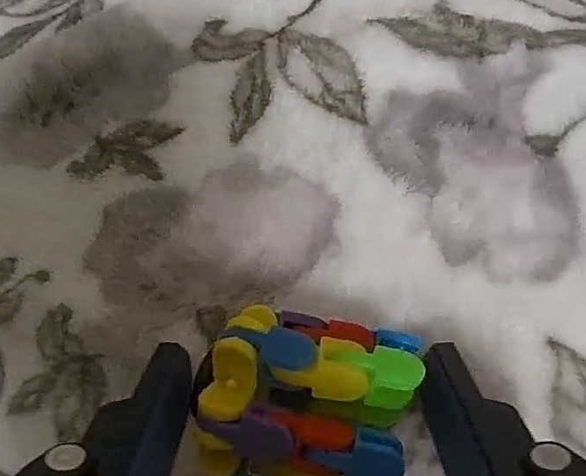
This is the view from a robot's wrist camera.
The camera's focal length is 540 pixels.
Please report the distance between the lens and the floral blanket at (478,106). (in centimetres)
About 14.1 centimetres from the camera.

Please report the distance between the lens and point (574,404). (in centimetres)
About 11.3 centimetres from the camera.

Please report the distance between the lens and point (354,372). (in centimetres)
About 9.6 centimetres from the camera.

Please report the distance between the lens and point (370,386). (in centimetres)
About 9.7 centimetres from the camera.

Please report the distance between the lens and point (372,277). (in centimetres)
About 13.0 centimetres from the camera.

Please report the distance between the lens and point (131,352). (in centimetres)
About 13.1 centimetres from the camera.

